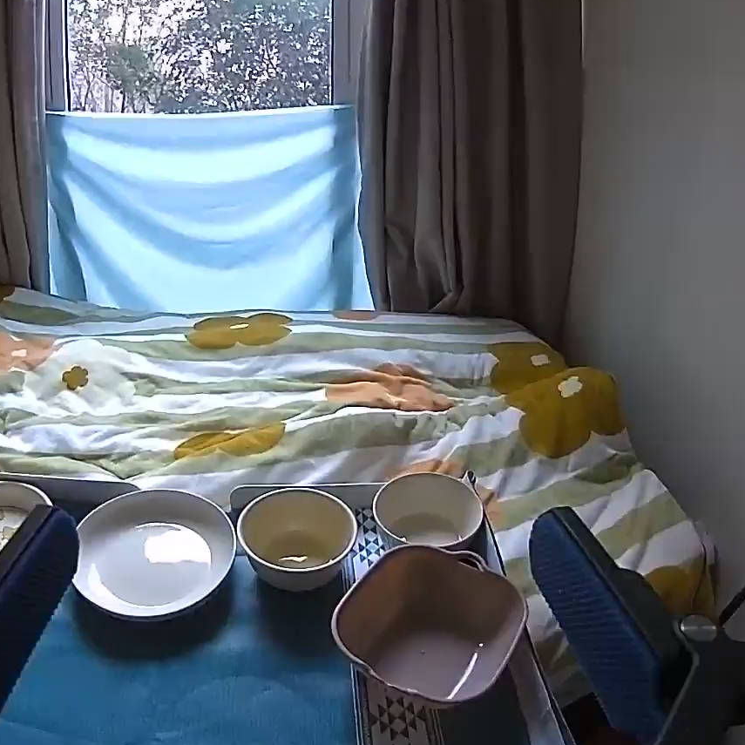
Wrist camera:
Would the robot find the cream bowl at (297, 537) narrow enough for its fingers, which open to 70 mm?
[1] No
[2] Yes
1
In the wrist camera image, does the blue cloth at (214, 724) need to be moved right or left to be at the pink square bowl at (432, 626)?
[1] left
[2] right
2
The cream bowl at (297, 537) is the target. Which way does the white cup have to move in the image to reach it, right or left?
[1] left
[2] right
1
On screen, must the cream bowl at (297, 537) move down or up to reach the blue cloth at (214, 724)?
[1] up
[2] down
2
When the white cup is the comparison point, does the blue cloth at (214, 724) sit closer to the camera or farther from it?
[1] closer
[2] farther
1
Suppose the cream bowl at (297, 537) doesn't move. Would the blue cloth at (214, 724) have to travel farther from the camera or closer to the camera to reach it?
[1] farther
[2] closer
1
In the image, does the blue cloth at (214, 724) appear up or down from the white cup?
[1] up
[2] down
2
